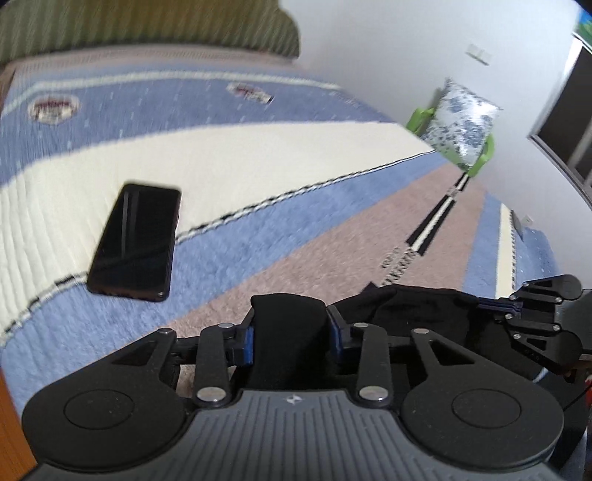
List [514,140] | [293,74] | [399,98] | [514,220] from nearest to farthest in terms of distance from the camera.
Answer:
[514,220] → [293,74] → [514,140] → [399,98]

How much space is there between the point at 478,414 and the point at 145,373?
0.282 feet

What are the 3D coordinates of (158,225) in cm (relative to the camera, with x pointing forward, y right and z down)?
(25.7, -13.6, -2.1)

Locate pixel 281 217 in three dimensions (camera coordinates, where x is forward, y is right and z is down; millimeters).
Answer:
(345, -15, -36)

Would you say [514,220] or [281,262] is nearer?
[281,262]

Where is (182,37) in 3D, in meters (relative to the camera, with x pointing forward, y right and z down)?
(1.049, -0.574, -1.083)

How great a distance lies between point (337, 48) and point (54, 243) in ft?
7.496

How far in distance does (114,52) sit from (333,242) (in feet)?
3.618

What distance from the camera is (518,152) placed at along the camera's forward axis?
51.08 inches

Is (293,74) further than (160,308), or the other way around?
(293,74)

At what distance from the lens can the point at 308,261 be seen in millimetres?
308

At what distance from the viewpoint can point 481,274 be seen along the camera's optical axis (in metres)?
0.469

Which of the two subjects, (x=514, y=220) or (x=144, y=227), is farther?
(x=514, y=220)

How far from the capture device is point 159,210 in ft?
0.892

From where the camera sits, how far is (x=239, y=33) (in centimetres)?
125.9

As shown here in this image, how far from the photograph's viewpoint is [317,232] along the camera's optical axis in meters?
0.352

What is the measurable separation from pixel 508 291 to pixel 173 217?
64.1 centimetres

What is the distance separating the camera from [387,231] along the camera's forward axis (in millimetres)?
425

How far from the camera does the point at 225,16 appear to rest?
1.098m

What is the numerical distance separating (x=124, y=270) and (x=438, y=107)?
6.085ft

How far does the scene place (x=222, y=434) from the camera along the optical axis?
0.151ft

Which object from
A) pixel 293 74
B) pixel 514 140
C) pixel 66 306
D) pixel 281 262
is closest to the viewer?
pixel 66 306

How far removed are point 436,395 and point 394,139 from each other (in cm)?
99.4
